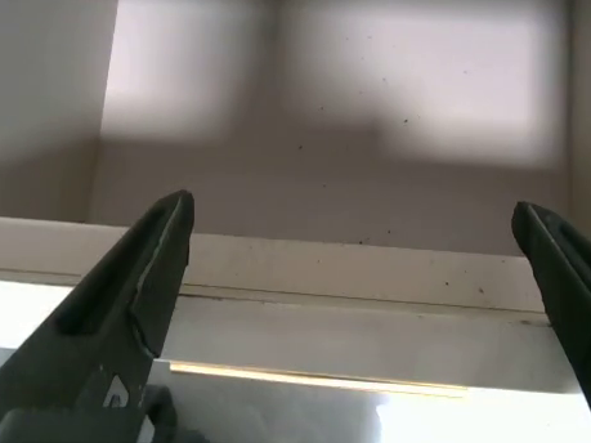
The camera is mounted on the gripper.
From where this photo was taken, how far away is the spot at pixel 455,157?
approx. 28.8 cm
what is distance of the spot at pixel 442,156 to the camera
approx. 28.9 cm
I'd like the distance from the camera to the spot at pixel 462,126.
approx. 28.7 cm
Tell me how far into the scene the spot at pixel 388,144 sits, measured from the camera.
approx. 29.3 cm
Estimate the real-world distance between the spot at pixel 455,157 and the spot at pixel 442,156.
approx. 0.9 cm
